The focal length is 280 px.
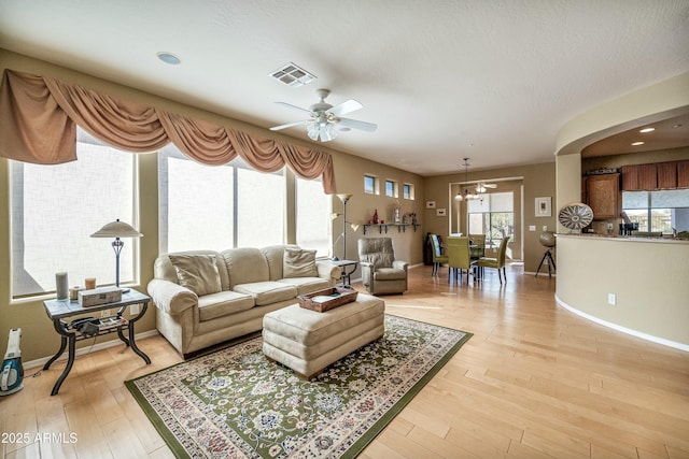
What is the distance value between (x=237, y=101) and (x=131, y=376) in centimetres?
303

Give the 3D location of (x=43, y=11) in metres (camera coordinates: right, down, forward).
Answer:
(-2.08, -1.51, 1.94)

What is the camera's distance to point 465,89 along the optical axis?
10.2 ft

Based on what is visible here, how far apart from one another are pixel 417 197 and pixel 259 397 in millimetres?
7459

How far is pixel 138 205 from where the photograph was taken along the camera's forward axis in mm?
3182

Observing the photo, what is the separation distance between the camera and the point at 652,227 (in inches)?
218

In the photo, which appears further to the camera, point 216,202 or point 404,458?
point 216,202

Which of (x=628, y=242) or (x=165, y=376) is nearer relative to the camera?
(x=165, y=376)

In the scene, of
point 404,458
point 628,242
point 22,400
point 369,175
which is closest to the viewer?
point 404,458

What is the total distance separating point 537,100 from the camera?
339 centimetres

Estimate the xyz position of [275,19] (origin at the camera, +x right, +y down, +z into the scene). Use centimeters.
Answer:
(-50, -151, 202)

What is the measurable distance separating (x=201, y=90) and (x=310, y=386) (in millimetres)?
3220

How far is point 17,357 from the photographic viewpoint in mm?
2176

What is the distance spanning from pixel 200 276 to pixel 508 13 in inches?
145

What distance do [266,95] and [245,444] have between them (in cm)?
324

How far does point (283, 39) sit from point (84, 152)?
238cm

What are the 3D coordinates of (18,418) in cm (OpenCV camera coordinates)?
(-216, 126, 186)

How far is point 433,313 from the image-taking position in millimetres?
4051

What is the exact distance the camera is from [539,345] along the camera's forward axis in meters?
2.96

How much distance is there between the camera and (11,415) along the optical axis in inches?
74.7

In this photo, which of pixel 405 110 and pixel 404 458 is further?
pixel 405 110

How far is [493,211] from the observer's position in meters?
9.49

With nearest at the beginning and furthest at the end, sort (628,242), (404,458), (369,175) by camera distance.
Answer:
(404,458) < (628,242) < (369,175)
